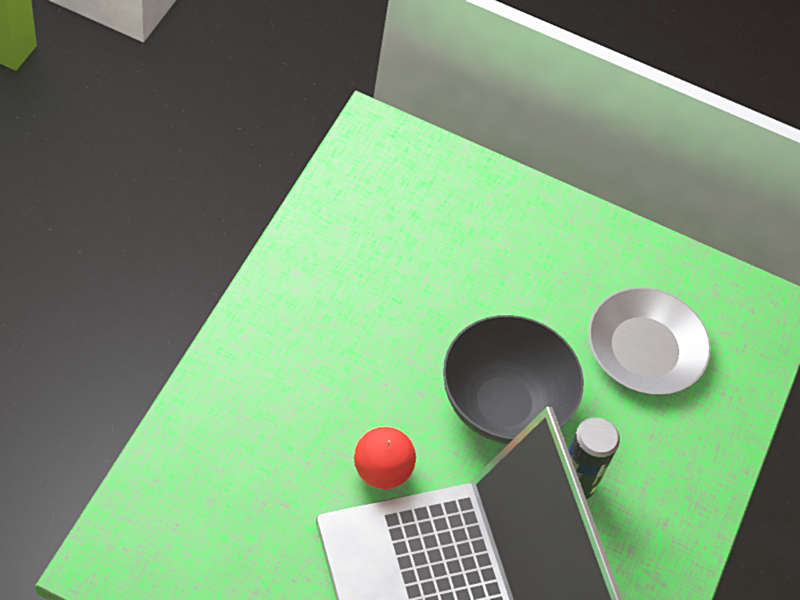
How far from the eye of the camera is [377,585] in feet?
6.081

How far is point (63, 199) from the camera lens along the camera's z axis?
320.0 cm

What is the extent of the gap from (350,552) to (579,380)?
0.367 metres

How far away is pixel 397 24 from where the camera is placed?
229.9 centimetres

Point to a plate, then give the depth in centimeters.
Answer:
[649, 340], 209.2 centimeters

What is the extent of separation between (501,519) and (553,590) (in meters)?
0.127

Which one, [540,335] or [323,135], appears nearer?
[540,335]

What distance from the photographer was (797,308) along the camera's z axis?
2.153 m

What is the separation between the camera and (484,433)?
1.920 metres

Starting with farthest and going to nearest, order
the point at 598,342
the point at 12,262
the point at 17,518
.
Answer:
the point at 12,262 → the point at 17,518 → the point at 598,342

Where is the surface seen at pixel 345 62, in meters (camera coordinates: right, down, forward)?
(-0.122, -0.534, 3.483)

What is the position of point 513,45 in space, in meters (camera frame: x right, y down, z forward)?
(0.163, -0.366, 2.226)

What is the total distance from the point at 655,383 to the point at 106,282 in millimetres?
1413

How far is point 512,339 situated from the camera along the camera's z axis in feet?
6.660

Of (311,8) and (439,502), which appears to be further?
(311,8)

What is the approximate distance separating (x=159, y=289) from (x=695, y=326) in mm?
1348

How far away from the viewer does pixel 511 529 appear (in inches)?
73.32

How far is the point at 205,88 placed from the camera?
133.76 inches
